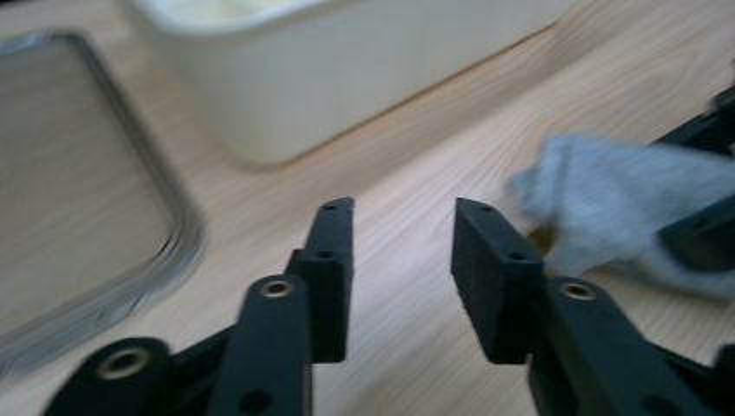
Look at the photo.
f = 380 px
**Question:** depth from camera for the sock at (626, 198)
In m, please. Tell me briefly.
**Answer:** Depth: 0.132 metres.

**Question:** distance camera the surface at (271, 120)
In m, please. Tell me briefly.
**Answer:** I'd say 0.173 metres.

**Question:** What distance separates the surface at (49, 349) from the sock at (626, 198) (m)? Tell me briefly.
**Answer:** 0.214 metres or so.

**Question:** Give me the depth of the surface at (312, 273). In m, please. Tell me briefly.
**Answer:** Its depth is about 0.076 metres.

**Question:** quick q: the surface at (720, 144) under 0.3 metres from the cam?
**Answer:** yes

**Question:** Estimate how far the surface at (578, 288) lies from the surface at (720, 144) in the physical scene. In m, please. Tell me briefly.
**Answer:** Best guess: 0.126 metres.

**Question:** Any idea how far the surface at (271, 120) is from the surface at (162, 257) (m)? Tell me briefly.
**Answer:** Close to 0.076 metres.

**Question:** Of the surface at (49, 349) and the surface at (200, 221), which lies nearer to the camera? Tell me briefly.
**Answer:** The surface at (49, 349).

